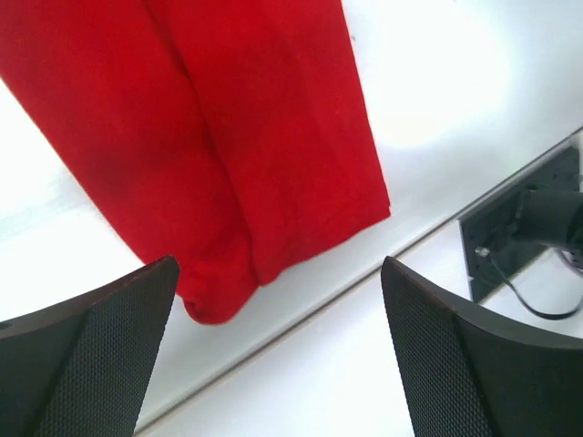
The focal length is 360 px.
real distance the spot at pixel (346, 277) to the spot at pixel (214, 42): 21 centimeters
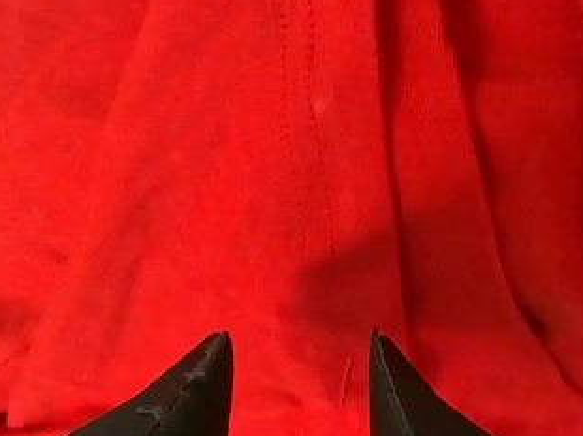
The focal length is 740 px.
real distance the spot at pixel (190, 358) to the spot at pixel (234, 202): 5 centimeters
